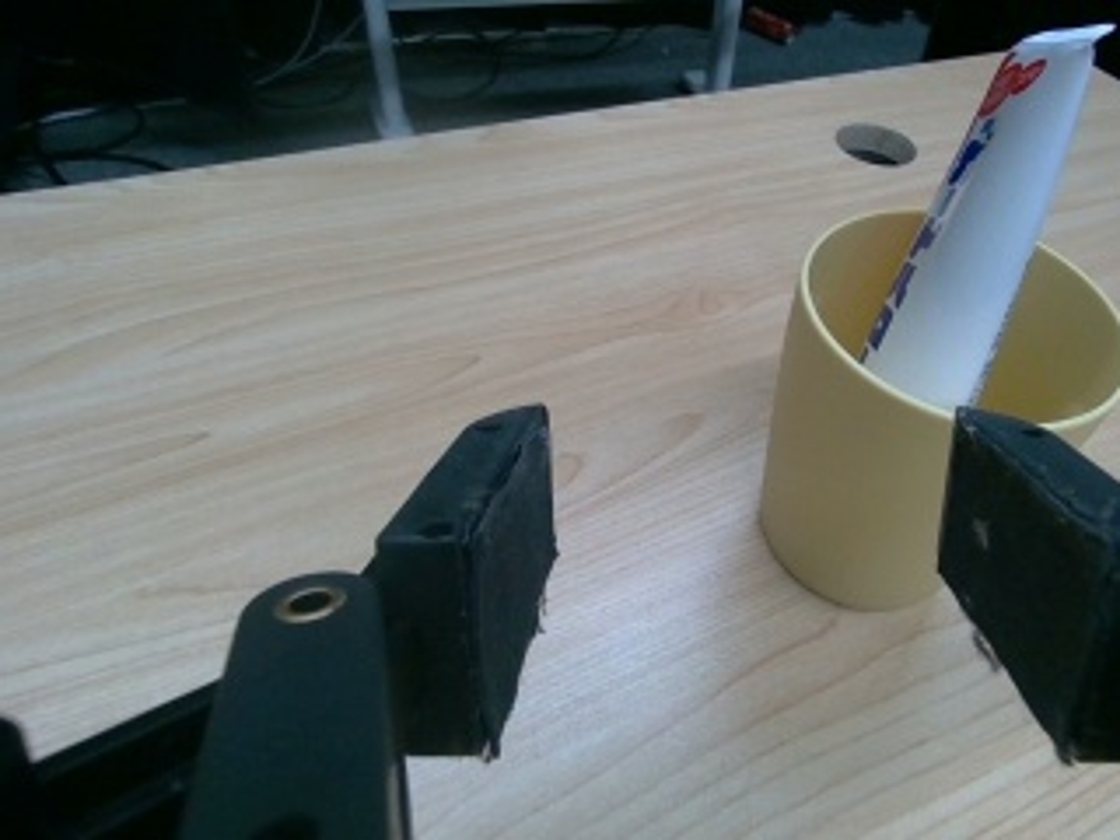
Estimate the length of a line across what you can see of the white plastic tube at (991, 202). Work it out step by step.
Physical size ≈ 2.7 cm
Opposite edges: (942, 183), (1040, 222)
Apparent size = √((1040 - 942)² + (222 - 183)²) = 105 px
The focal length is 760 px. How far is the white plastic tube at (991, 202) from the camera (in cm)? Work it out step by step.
Distance = focal length × physical size / apparent size = 760 × 2.7 / 105 = 19.5 cm
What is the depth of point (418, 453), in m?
0.269
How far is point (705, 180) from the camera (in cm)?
40.8
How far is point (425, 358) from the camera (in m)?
0.300
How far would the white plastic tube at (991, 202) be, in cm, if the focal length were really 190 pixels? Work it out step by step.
Distance = focal length × physical size / apparent size = 190 × 2.7 / 105 = 4.9 cm
